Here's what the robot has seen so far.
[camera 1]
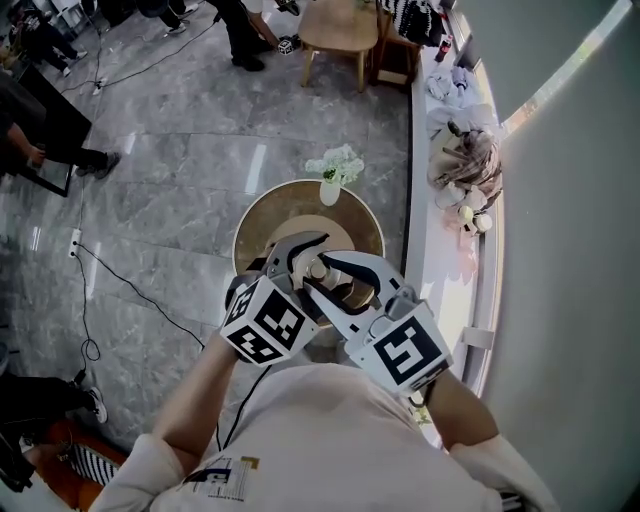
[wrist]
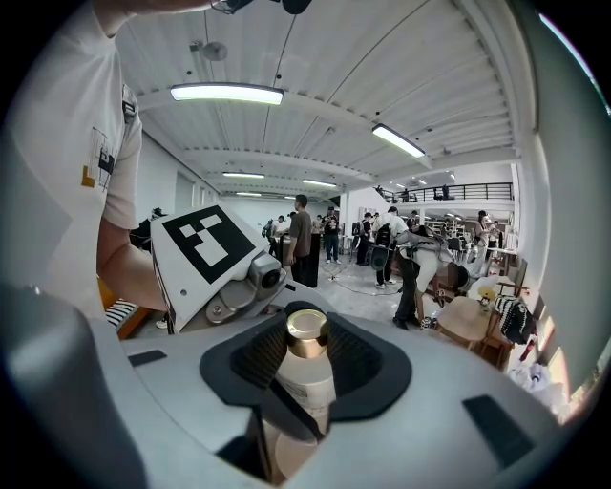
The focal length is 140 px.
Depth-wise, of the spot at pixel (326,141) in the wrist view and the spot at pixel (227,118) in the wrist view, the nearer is the spot at pixel (227,118) in the wrist view.
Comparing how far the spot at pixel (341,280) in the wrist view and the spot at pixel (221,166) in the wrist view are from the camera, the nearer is the spot at pixel (341,280) in the wrist view.
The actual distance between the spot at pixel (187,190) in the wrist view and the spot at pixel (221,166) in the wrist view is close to 140 centimeters.
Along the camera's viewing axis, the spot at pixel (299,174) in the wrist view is 464 centimeters out.
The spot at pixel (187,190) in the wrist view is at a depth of 371 centimeters.
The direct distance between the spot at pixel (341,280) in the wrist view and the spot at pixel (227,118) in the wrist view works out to 378 centimeters.
